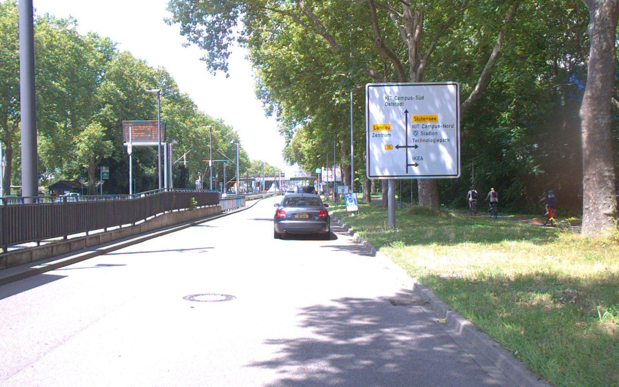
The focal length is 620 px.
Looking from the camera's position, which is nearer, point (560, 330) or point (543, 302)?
point (560, 330)

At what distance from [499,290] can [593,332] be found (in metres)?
2.45

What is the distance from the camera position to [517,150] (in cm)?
4249

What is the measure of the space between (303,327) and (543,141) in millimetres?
39664

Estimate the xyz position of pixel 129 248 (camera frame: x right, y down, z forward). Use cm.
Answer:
(-479, 139, 1665)

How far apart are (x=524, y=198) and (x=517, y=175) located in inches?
120

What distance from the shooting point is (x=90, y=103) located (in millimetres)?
66561

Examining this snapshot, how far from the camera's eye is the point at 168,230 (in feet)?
73.2

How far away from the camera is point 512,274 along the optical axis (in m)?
9.39

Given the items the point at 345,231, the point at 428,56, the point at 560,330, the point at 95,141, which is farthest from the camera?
the point at 95,141

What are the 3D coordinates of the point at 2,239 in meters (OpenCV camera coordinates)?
(-5.46, 0.78, 11.11)

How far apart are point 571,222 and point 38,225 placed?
11.0 metres

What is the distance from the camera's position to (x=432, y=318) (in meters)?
7.71

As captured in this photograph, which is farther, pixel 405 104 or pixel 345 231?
pixel 345 231

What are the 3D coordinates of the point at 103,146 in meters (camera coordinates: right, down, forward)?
(-26.31, -5.68, 79.68)

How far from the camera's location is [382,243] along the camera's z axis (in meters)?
16.6

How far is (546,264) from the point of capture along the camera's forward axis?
1068 centimetres

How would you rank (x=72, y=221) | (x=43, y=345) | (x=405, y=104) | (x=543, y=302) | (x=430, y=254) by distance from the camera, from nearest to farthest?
(x=43, y=345), (x=543, y=302), (x=430, y=254), (x=72, y=221), (x=405, y=104)

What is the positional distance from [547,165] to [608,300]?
3878 cm

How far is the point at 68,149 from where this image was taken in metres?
79.3

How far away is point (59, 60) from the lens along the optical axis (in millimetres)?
60064

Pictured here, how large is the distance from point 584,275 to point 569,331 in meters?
3.63

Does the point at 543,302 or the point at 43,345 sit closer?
the point at 43,345
